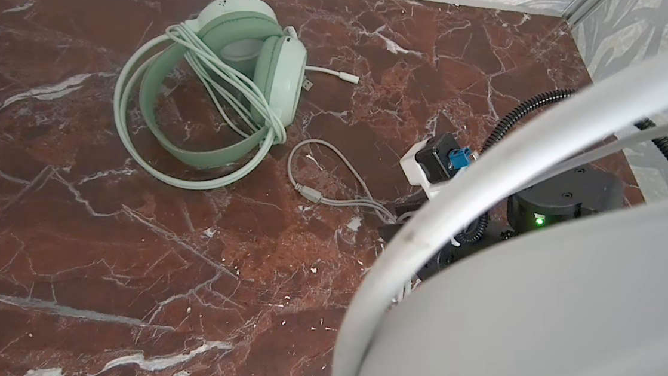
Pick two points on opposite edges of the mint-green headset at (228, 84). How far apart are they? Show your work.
Physical size ≈ 22.5 cm
Edge pixels: (132, 156), (296, 35)
Size in the image = √((296 − 132)² + (156 − 35)²) = 204 px
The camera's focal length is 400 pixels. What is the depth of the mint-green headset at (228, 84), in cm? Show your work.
Depth = focal length × physical size / size in the image = 400 × 22.5 / 204 = 44.1 cm
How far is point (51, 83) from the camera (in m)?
0.447
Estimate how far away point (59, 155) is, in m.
0.423
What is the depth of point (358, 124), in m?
0.566
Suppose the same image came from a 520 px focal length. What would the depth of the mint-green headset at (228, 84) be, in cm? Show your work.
Depth = focal length × physical size / size in the image = 520 × 22.5 / 204 = 57.4 cm
